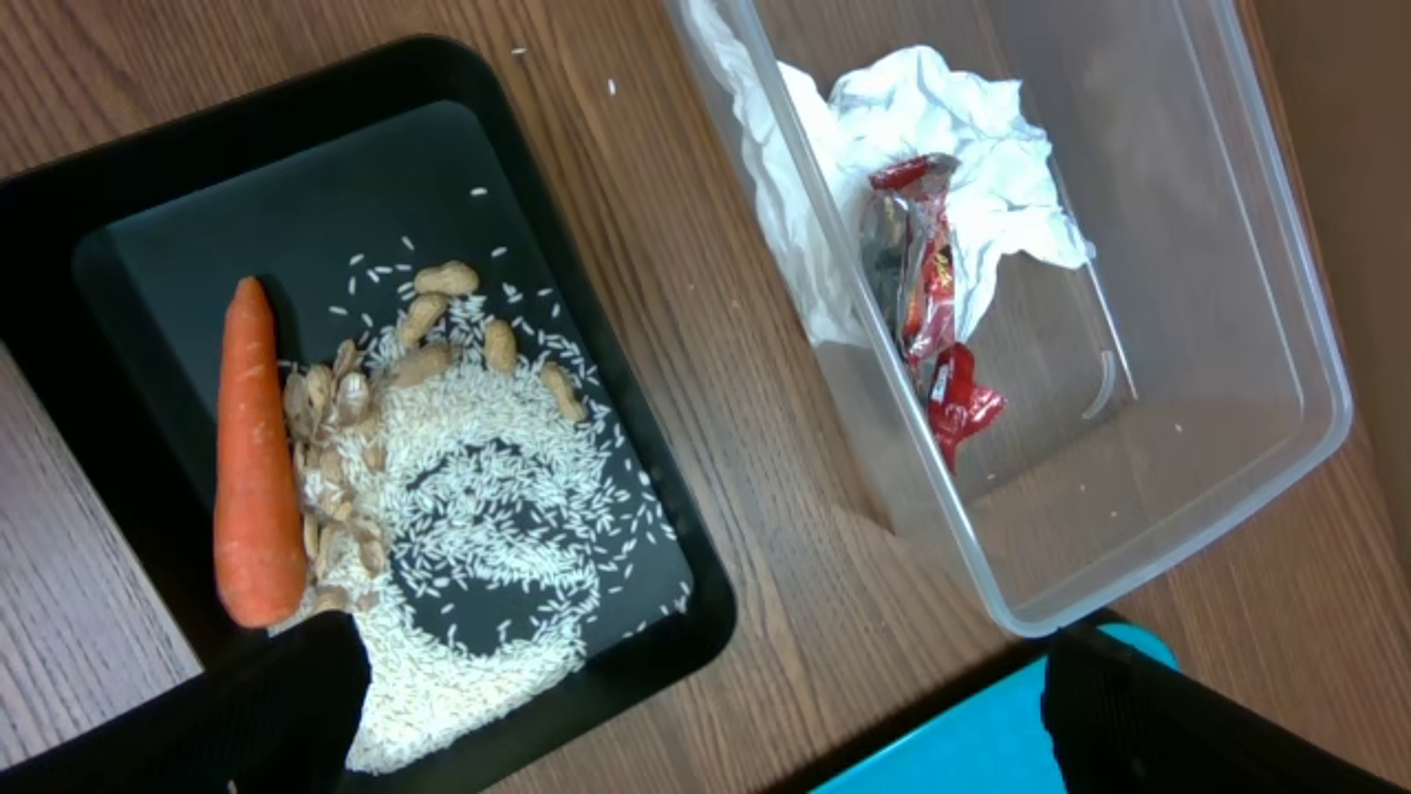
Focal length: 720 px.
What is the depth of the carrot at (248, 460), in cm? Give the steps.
Physical size ≈ 12.5 cm
Opposite edges: (231, 304), (267, 624)
Apparent size = √((267 − 231)² + (624 − 304)²) = 322 px
Distance = focal length × physical size / apparent size = 720 × 12.5 / 322 = 28.0 cm
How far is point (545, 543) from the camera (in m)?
0.32
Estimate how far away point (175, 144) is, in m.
0.25
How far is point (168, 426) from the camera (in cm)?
28.0
